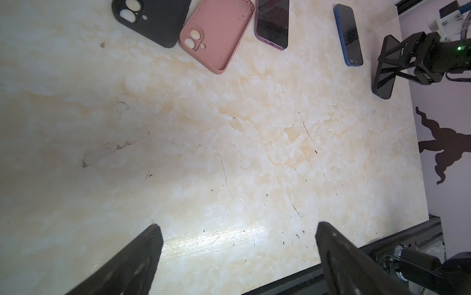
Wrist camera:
which object is closer to the fingertips, the black phone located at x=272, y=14 or the dark phone case located at x=165, y=13? just the name please. Return JSON. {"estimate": "dark phone case"}
Need to move the gripper toward the pink phone case located at x=221, y=19 — which way sideways should it go? Return JSON. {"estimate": "left"}
